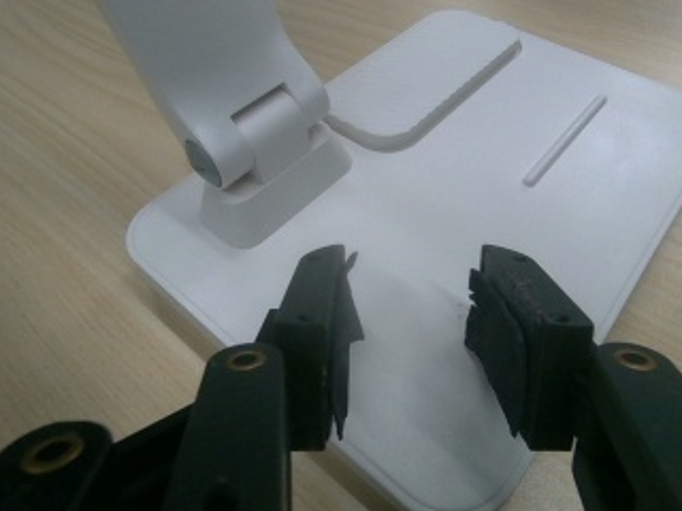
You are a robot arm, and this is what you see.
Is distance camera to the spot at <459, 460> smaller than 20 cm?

Yep

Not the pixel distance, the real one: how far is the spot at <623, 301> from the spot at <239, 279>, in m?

0.097 m

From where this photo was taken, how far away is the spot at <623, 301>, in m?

0.111 m

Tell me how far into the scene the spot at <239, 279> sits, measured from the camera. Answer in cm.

12.2 cm

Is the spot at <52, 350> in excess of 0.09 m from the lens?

Yep

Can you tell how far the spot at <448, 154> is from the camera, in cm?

14.5 cm

